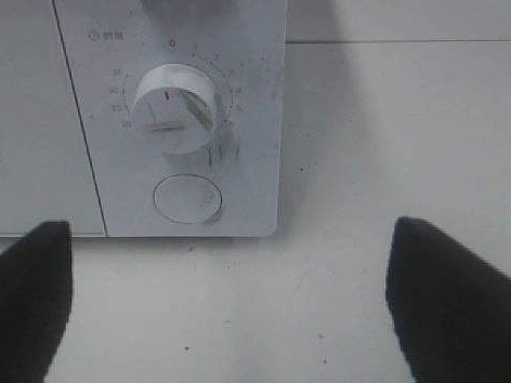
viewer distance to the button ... 28.0 cm
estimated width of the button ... 3.5 cm
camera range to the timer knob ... 22.5 cm
